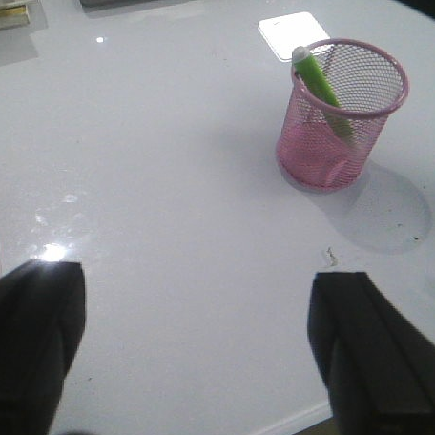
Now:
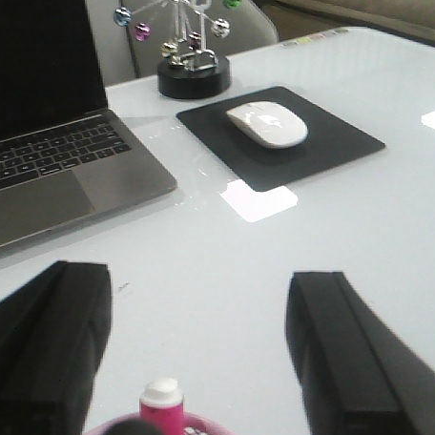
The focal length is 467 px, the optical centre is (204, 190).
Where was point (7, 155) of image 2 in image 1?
out of view
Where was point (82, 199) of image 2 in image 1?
out of view
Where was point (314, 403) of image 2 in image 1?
on the gripper
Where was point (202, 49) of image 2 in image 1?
out of view
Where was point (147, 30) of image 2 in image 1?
out of view
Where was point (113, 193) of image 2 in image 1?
out of view
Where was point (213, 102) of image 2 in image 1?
out of view
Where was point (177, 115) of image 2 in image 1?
out of view
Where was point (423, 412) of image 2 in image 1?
on the gripper
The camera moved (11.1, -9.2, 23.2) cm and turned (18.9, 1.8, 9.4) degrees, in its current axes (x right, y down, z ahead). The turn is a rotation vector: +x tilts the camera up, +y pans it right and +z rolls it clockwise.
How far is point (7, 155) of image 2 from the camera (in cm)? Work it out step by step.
In image 1: out of view, so can't triangulate
Depth: about 52.2 cm
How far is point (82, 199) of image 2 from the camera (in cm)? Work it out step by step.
In image 1: out of view, so can't triangulate
Depth: about 44.5 cm
